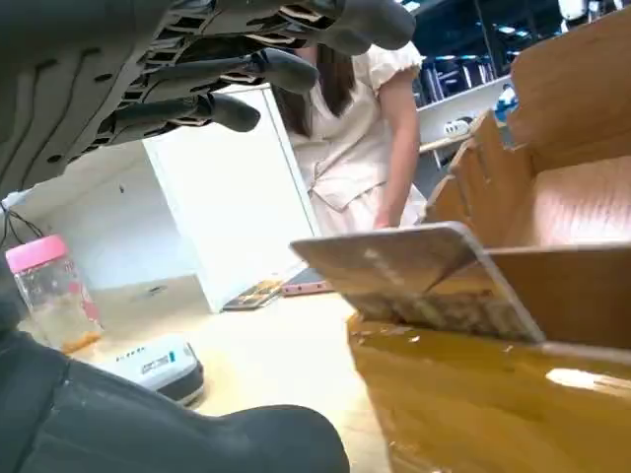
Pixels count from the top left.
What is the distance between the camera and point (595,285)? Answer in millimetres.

approx. 106 millimetres

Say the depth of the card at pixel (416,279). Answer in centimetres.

approx. 9.8 centimetres

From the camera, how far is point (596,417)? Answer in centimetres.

approx. 8.0 centimetres

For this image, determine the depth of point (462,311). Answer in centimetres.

approx. 9.9 centimetres

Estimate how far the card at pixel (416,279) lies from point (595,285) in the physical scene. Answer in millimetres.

approx. 46 millimetres

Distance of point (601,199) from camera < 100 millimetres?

no

